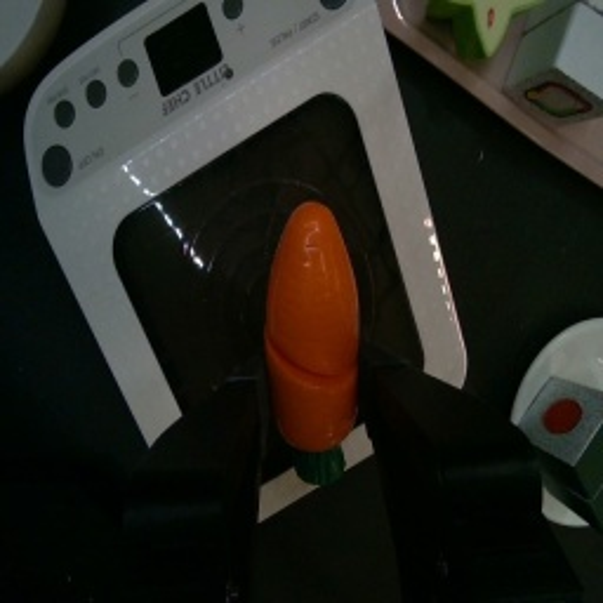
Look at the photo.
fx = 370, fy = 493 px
[request] In this picture, how far from the camera is point 71,78?
Options: 14.6 cm | 6.7 cm | 3.1 cm
[reply] 14.6 cm
